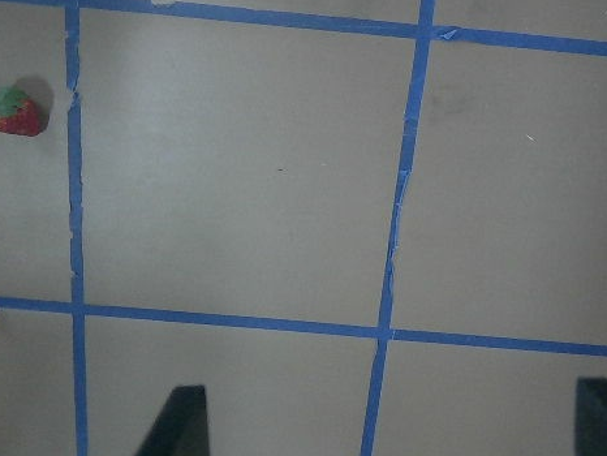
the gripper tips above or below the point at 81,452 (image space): above
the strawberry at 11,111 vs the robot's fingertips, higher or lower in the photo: higher
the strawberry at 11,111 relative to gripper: 236 millimetres to the left, 76 millimetres up and 249 millimetres forward
